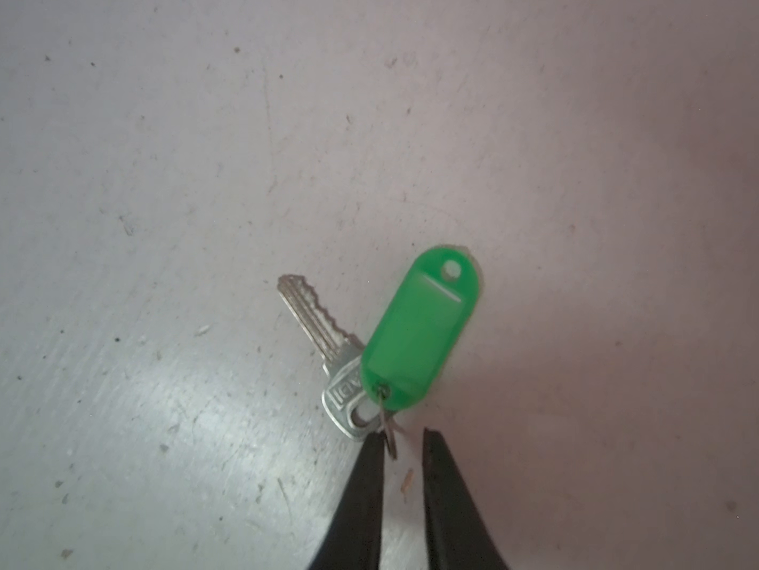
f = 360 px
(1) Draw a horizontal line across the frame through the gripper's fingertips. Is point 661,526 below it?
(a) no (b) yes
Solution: b
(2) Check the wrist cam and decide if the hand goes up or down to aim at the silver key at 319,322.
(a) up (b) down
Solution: a
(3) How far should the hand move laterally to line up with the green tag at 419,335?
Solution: right: 5mm
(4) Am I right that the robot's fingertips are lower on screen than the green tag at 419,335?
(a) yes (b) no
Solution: a
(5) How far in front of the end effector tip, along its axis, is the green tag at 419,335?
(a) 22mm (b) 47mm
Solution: a
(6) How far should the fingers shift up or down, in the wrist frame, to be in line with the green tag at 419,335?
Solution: up: 19mm
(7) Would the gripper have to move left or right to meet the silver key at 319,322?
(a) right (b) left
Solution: b
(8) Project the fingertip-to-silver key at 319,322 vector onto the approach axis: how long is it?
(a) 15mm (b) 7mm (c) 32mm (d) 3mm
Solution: c
